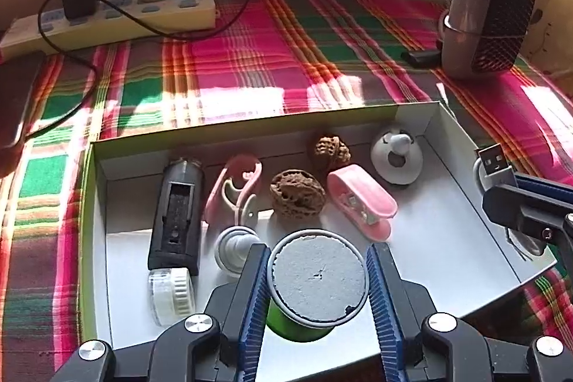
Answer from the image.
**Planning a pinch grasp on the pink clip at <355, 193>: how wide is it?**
roughly 2.7cm

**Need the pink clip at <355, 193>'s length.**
roughly 4.8cm

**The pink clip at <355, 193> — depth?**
roughly 20.2cm

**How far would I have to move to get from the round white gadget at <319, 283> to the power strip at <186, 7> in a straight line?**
roughly 33.9cm

